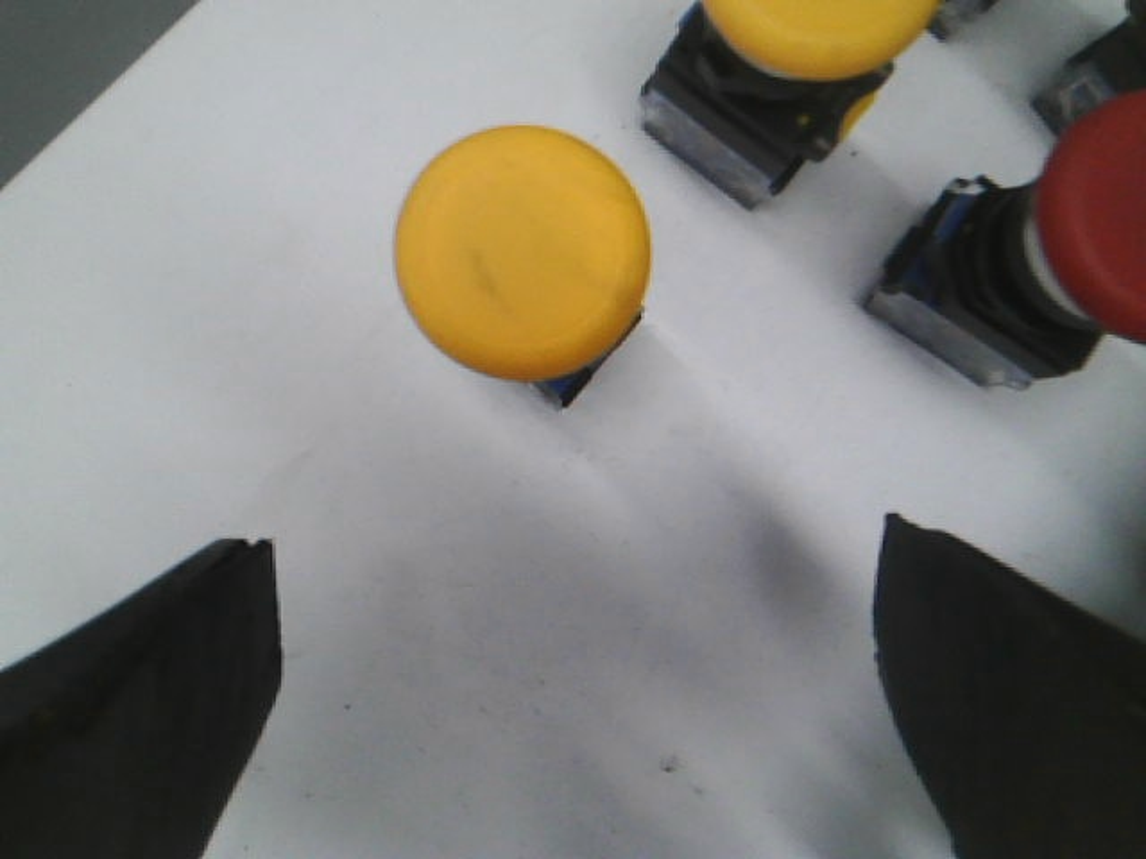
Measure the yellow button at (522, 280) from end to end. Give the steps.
Physical size ≈ 3.7 cm
Endpoints: (522, 127), (522, 380)
Size in pixels = 380 − 127 = 253 px
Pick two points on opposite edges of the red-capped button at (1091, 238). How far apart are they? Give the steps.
Physical size ≈ 3.0 cm
Endpoints: (1091, 113), (1091, 315)
Size in pixels = 315 − 113 = 202 px
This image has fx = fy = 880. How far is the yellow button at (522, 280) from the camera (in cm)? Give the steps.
Distance = focal length × physical size / size in pixels = 880 × 3.7 / 253 = 12.9 cm
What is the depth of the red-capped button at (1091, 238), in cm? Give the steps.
Distance = focal length × physical size / size in pixels = 880 × 3.0 / 202 = 13.1 cm
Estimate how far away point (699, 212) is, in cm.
20.2
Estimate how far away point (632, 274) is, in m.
0.127
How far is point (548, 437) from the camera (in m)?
0.197
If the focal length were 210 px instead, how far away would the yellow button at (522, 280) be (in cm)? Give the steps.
Distance = focal length × physical size / size in pixels = 210 × 3.7 / 253 = 3.1 cm
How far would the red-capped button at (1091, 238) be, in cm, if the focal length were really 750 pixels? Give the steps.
Distance = focal length × physical size / size in pixels = 750 × 3.0 / 202 = 11.1 cm
